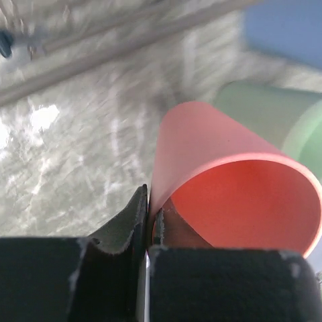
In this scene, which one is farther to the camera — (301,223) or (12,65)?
(12,65)

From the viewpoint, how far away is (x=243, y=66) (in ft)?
0.982

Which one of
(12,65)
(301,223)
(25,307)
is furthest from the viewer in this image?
(12,65)

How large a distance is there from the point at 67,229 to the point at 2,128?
0.130 meters

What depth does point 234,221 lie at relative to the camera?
164 millimetres

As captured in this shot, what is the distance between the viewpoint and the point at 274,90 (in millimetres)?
239

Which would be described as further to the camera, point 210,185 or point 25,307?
point 210,185

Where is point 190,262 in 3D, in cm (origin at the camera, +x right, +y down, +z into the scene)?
(0.4, 1.2, 3.2)

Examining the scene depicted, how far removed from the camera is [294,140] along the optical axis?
193 millimetres

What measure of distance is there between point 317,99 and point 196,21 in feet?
0.445

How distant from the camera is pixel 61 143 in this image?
25.0 cm

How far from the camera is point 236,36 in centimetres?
27.9

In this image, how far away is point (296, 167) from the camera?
0.339 feet

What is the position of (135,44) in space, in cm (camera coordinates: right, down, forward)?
(-2.3, -10.6, 23.9)

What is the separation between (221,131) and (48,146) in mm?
178

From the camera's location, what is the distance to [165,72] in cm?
26.3

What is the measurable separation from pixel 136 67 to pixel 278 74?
18.9 centimetres

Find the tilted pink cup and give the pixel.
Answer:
[221,168]
